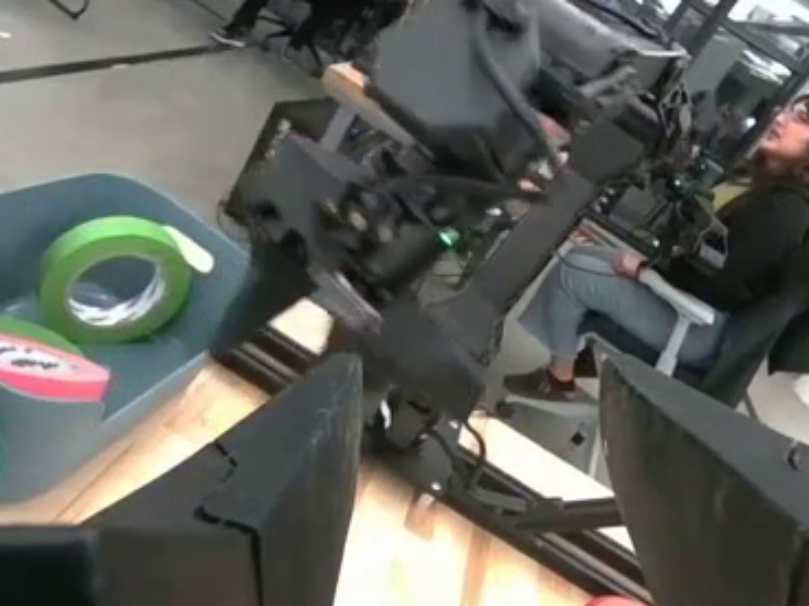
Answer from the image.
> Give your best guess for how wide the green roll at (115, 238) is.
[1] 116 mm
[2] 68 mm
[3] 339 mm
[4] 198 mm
1
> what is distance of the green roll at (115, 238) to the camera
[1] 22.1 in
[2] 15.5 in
1
